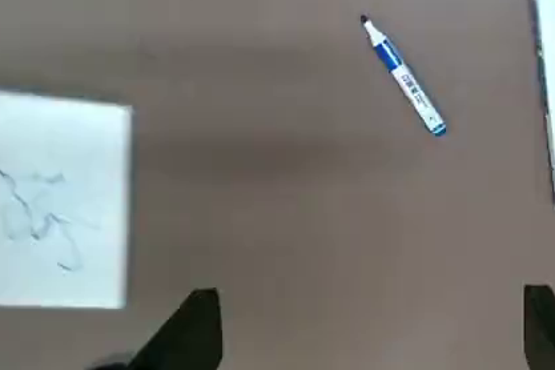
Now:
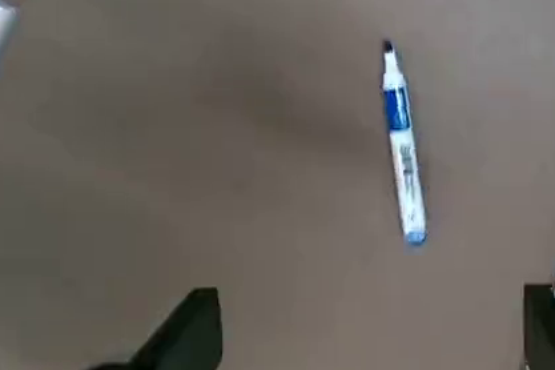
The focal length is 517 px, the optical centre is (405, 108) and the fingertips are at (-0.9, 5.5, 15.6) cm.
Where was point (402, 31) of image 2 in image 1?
[369, 4]
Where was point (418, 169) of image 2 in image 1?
[420, 86]
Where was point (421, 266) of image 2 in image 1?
[451, 147]
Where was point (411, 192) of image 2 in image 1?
[422, 102]
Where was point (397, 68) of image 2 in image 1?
[376, 29]
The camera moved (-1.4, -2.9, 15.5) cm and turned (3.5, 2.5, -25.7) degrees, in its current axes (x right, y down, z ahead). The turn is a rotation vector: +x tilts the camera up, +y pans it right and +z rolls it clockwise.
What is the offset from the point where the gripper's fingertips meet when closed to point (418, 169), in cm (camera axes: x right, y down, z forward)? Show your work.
Same point in image 1: (420, 86)
Lens distortion: small
Without the rotation = (420, 86) rotated by (-3.5, -2.5, 25.7) degrees = (399, 120)
Disparity in y = 120 - 169 = -49 px
Pixels from centre = 120 - 108 = 12 px
Depth = (focal length × move down - pixels from centre × move ahead) / disparity = (517 × (-2.9) - 12 × 15.5) / (-49) = (-1499.3 - 186) / (-49) = -1685.3 / (-49) = 34.4 cm
Right of the camera = (x - centre x) × depth / focal length = (418 - 405) × 34.4 / 517 = 0.9 cm
Down from the camera = (y - centre y) × depth / focal length = (169 - 108) × 34.4 / 517 = 4.1 cm
Offset = (right, down, depth) - fingertips = (0.9, 4.1, 34.4) - (-0.9, 5.5, 15.6) = (1.8, -1.4, 18.8) cm
Would closing now pinch that exact spot? no
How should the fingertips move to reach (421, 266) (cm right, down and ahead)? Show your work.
Same point in image 1: (451, 147)
Lens distortion: small
Without the rotation = (451, 147) rotated by (-3.5, -2.5, 25.7) degrees = (401, 189)
Disparity in y = 189 - 266 = -77 px
Pixels from centre = 189 - 108 = 81 px
Depth = (focal length × move down - pixels from centre × move ahead) / disparity = (517 × (-2.9) - 81 × 15.5) / (-77) = (-1499.3 - 1255.5) / (-77) = -2754.8 / (-77) = 35.8 cm
Right of the camera = (x - centre x) × depth / focal length = (421 - 405) × 35.8 / 517 = 1.1 cm
Down from the camera = (y - centre y) × depth / focal length = (266 - 108) × 35.8 / 517 = 10.9 cm
Offset = (right, down, depth) - fingertips = (1.1, 10.9, 35.8) - (-0.9, 5.5, 15.6) = (2.0, 5.4, 20.2) cm
Would closing now pinch that exact spot? no
